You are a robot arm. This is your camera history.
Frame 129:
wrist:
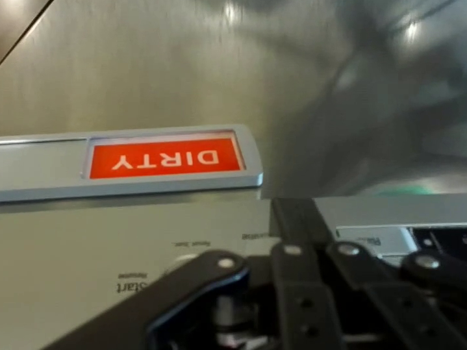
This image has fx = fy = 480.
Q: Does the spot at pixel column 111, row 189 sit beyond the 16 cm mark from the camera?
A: yes
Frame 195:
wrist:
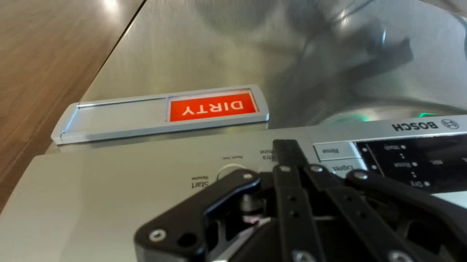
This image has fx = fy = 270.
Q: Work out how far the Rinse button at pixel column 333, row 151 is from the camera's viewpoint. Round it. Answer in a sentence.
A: Its depth is about 18 cm.
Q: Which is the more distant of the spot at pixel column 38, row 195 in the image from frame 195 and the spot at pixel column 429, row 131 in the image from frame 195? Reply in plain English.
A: The spot at pixel column 429, row 131 in the image from frame 195, I'd say.
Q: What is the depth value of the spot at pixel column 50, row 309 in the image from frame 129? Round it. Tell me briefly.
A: 16 cm or so.
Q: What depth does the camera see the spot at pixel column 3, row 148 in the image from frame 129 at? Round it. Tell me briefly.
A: 24 cm.
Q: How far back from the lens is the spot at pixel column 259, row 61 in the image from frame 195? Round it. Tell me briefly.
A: Roughly 34 cm from the viewpoint.
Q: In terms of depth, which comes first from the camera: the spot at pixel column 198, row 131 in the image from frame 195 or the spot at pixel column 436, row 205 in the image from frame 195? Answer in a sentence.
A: The spot at pixel column 436, row 205 in the image from frame 195 is nearer.
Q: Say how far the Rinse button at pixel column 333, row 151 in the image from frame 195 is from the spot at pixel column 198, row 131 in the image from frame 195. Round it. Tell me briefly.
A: ~10 cm
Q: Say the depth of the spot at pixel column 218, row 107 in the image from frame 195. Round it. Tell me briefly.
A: Maybe 24 cm.
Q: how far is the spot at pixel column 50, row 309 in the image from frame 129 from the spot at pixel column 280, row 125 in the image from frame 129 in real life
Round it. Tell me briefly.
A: Estimated: 18 cm.
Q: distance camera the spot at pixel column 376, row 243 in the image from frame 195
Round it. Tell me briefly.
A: Roughly 7 cm.
